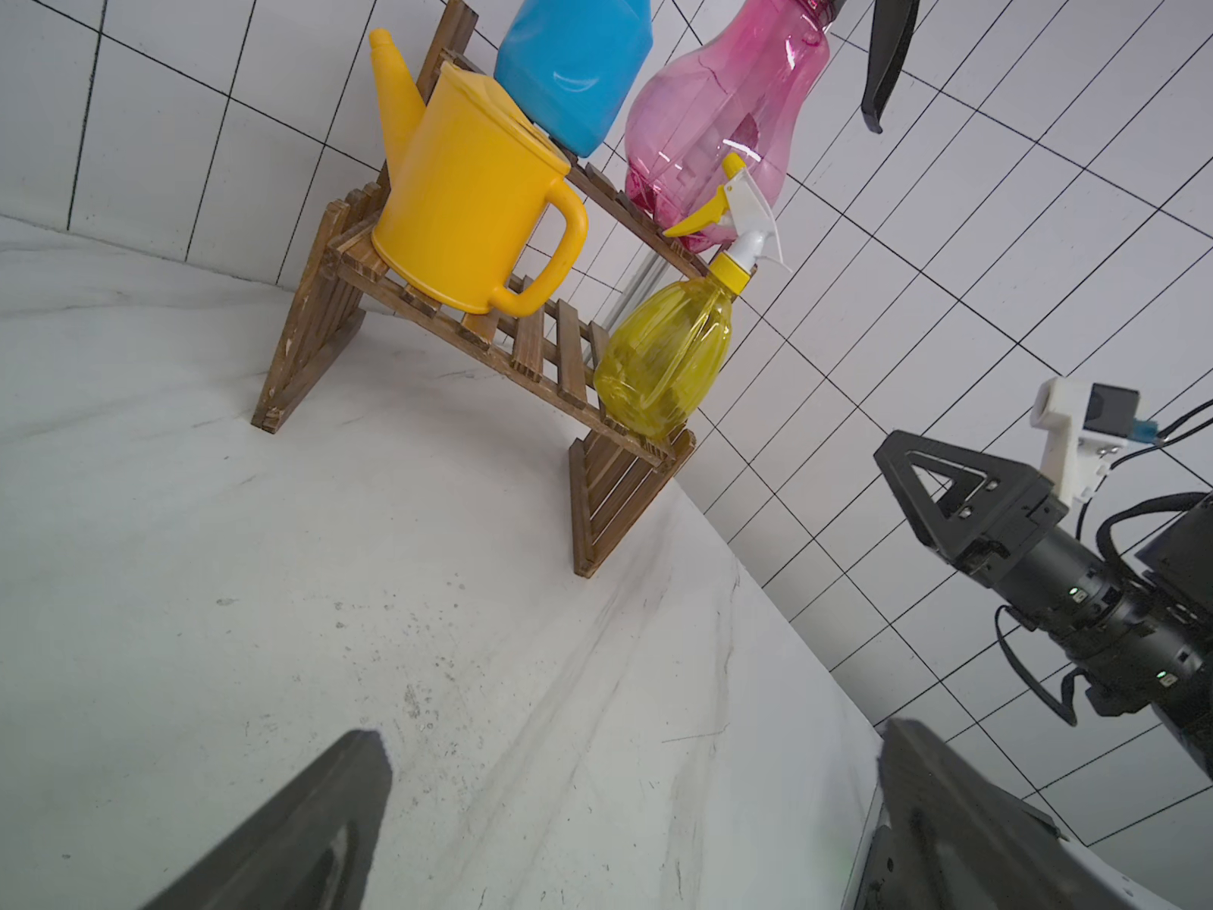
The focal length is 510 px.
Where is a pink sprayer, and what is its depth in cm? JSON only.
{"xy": [721, 102], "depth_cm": 37.8}
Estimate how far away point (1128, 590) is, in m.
0.309
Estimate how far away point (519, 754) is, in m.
0.321
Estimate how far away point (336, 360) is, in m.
0.474
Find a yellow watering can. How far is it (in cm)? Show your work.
Location: (478, 168)
Endpoints: (390, 173), (568, 171)
Size in pixels = √((568 - 390)² + (173 - 171)²) = 178 px
True size ≈ 11.6 cm
Depth = focal length · true size / size in pixels = 510 · 11.6 / 178 = 33.2 cm
